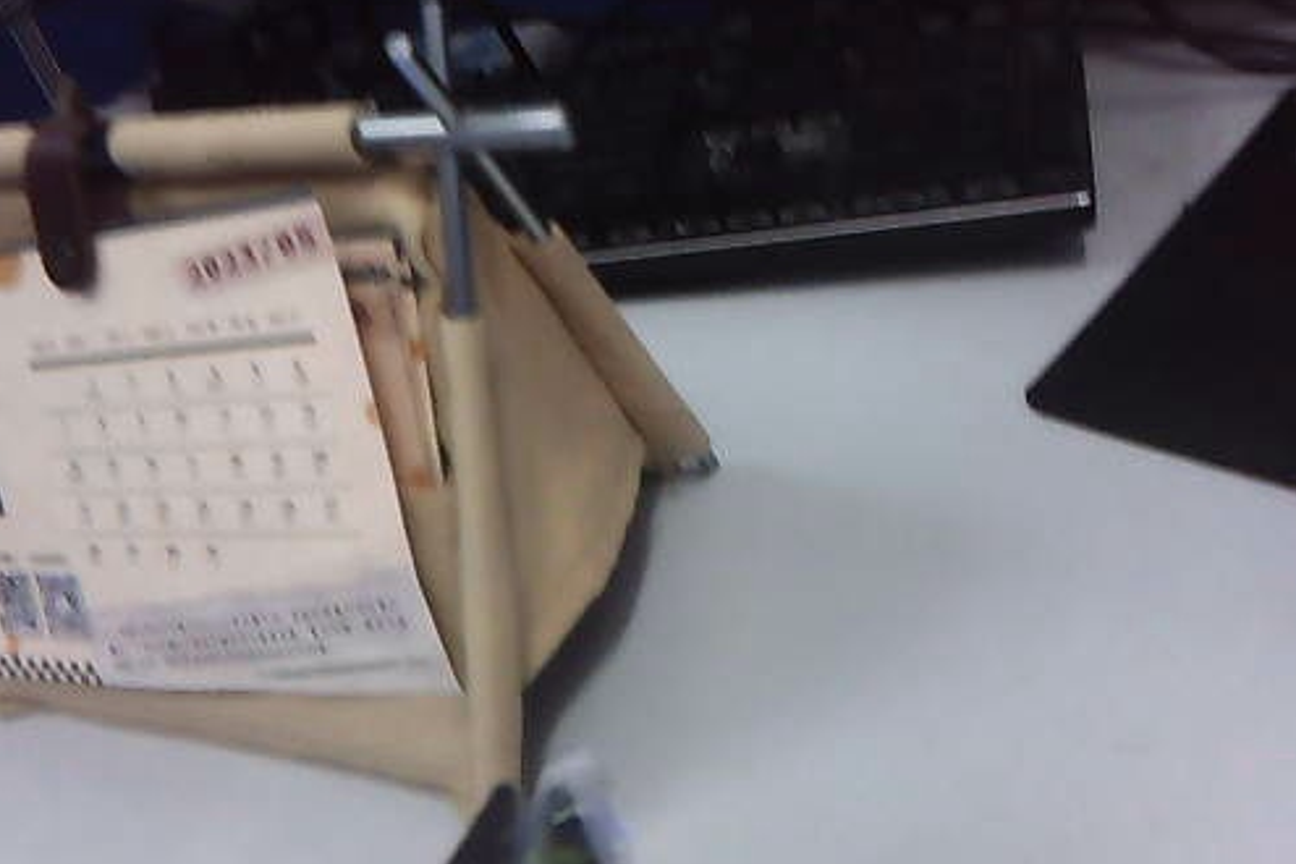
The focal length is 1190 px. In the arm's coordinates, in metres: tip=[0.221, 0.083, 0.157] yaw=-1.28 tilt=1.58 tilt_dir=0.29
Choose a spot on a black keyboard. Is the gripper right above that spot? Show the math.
Black keyboard: at (862, 132)
Spot straight below the gripper: below the picture
Gap right in the picture ≈ 0.058 m
Gap up in the picture ≈ 0.331 m
Picture right, in the arm's axes = (cos(yaw), sin(yaw)) = (cos(-1.28), sin(-1.28)) = (0.287, -0.958)
Picture up, in the arm's axes = (-sin(yaw), cos(yaw)) = (0.958, 0.287)
Move = gap right × picture right + gap up × picture up = 0.058 × (0.287, -0.958) + 0.331 × (0.958, 0.287) = (0.334, 0.039) m
New position = tip + move = (0.221, 0.083) + (0.334, 0.039) = (0.555, 0.122) m
Length of the move = √(0.334² + 0.039²) = 0.336 m
Lined up (within 0.02 m)? 0.336 ≥ 0.02, so no
